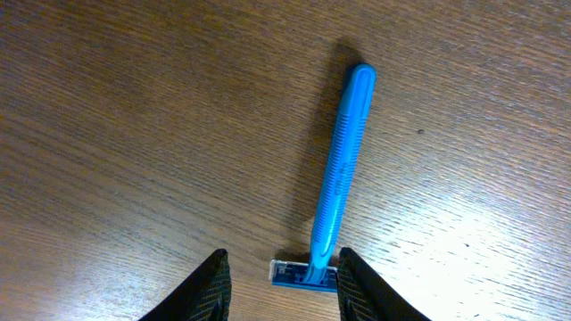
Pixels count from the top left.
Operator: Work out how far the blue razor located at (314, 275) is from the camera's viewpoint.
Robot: 5.9 inches
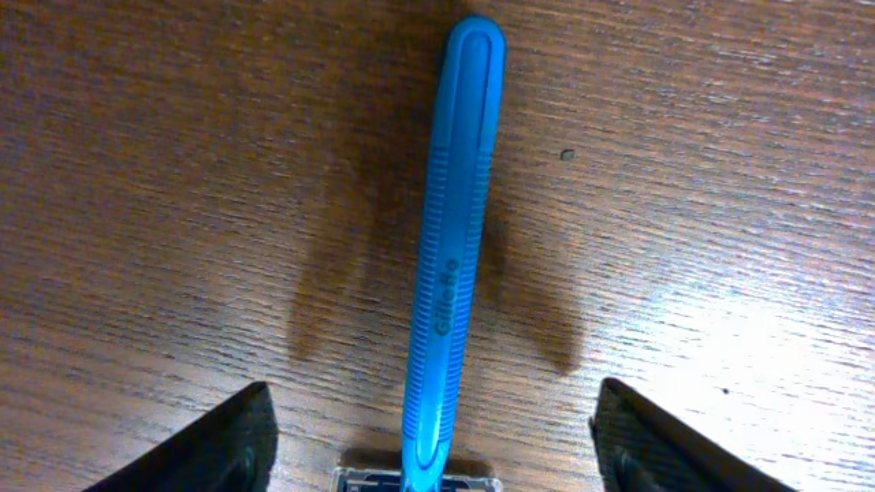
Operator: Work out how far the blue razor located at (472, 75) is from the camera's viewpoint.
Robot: 2.7 inches
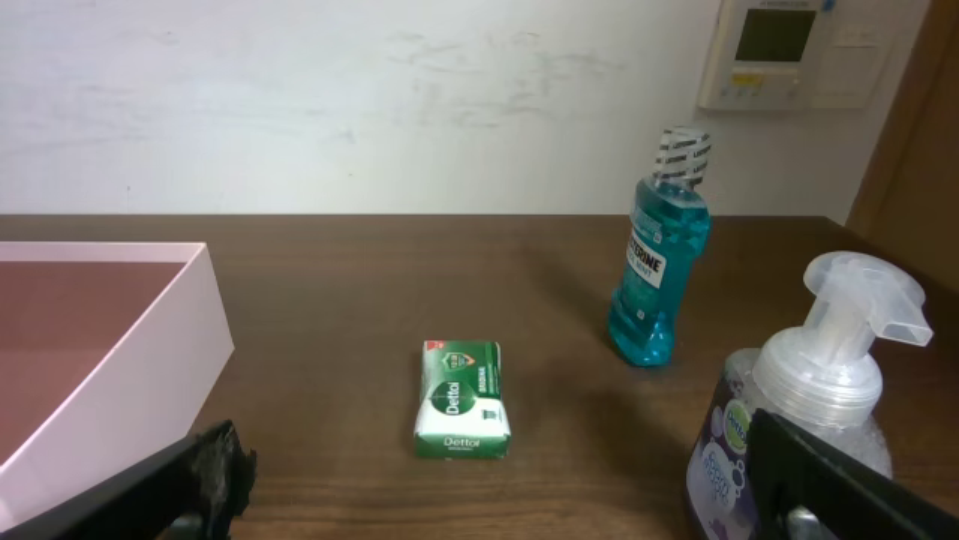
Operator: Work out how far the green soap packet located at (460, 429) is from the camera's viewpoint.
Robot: 11.2 inches
